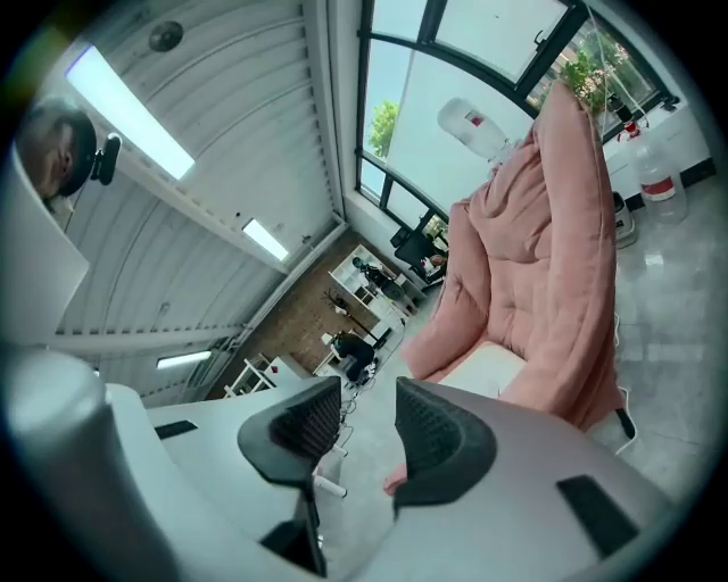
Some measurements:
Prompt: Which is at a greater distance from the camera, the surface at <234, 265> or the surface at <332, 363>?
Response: The surface at <332, 363>.

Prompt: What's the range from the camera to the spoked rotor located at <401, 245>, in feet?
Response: I can't tell, because I don't see any spoked rotor.

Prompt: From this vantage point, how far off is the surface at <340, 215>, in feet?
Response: 12.8 feet.

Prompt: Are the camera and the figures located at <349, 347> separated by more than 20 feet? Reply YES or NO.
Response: NO.

